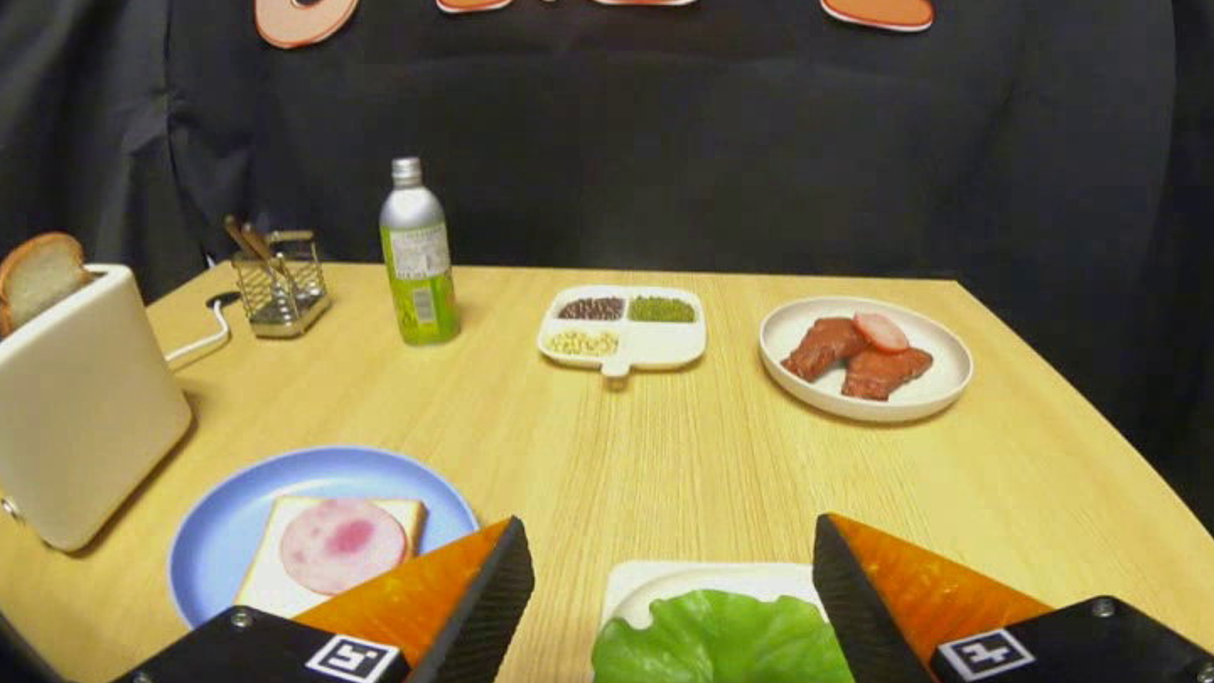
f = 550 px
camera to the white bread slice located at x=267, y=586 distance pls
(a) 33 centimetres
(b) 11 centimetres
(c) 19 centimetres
c
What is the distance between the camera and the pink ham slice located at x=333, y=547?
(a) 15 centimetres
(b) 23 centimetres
b
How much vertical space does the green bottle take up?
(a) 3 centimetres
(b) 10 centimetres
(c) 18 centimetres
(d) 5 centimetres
c
